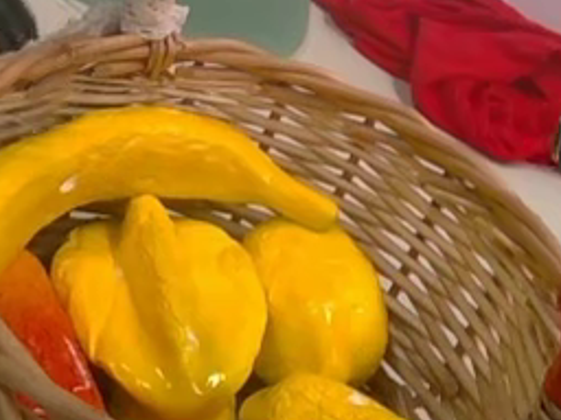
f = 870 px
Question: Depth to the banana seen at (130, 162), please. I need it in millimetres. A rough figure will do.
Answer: 294 mm

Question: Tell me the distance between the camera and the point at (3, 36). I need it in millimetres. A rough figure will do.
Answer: 340 mm

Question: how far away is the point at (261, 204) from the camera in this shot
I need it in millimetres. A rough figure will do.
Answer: 322 mm

